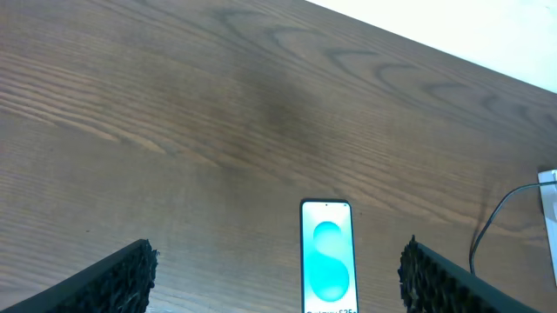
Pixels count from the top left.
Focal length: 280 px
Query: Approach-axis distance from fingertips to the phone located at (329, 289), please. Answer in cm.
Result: 18.3 centimetres
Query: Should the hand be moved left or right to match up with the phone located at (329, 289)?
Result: right
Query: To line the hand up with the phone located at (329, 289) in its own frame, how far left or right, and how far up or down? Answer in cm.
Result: right 6.4 centimetres / down 24.6 centimetres
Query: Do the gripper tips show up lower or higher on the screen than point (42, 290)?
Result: higher
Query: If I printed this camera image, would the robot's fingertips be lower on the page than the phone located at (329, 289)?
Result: no
